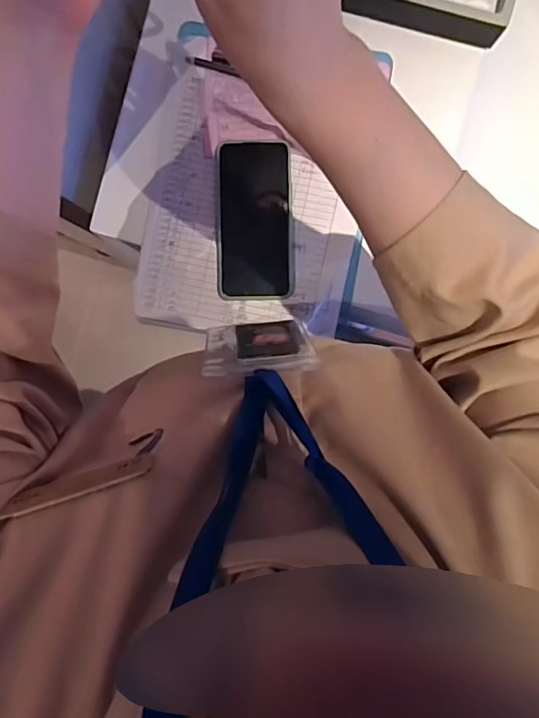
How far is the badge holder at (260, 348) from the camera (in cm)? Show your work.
Edge pixels: (204, 354), (312, 344)
Actual size across the line of sight ≈ 8.2 cm
Apparent size = √((312 - 204)² + (354 - 344)²) = 108 px
Focal length ≈ 490 px
Distance = focal length · actual size / apparent size = 490 · 8.2 / 108 = 37.2 cm
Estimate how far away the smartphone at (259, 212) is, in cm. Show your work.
Edge pixels: (252, 141), (256, 300)
Actual size across the line of sight ≈ 16.4 cm
Apparent size = √((256 - 252)² + (300 - 141)²) = 159 px
Distance = focal length · actual size / apparent size = 490 · 16.4 / 159 = 50.5 cm
